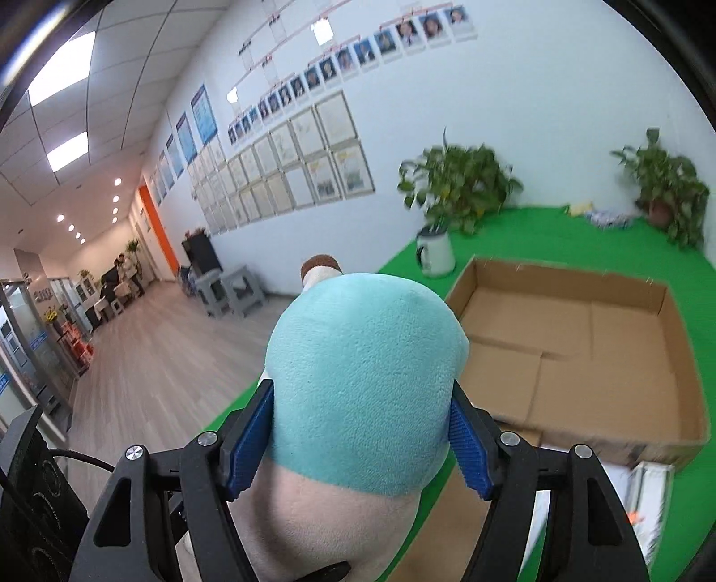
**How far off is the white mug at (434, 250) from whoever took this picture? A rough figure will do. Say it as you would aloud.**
sixty-six centimetres

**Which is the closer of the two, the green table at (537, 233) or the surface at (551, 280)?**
the surface at (551, 280)

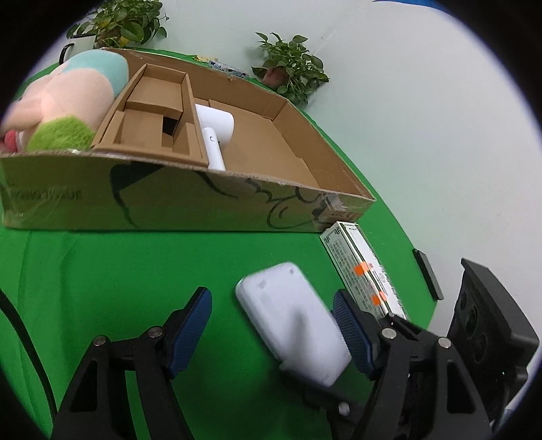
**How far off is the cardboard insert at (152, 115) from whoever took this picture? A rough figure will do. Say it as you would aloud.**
sixteen centimetres

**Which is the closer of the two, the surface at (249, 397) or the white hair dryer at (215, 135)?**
the surface at (249, 397)

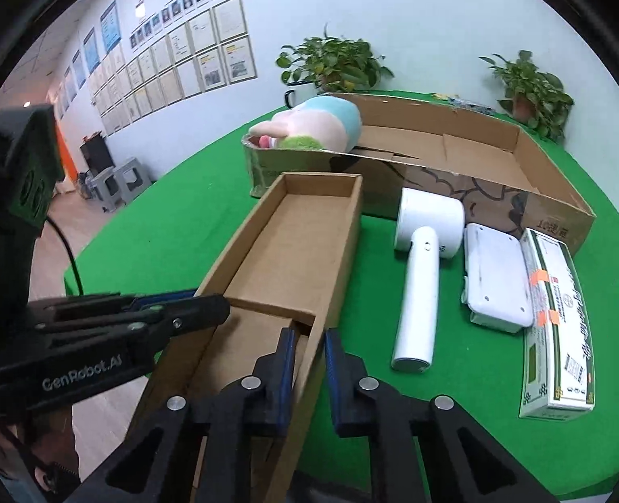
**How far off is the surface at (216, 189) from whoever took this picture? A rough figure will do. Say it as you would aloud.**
thirty-eight centimetres

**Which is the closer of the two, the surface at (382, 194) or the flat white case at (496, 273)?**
the flat white case at (496, 273)

